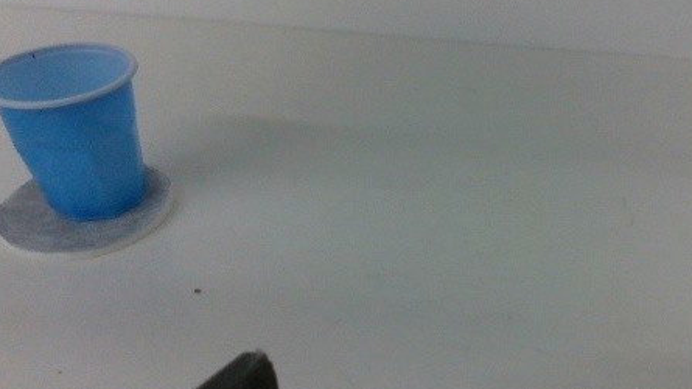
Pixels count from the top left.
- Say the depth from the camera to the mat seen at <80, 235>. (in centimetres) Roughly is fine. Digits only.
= 37
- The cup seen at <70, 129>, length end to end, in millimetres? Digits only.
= 90
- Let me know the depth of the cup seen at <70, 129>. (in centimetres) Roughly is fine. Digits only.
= 34
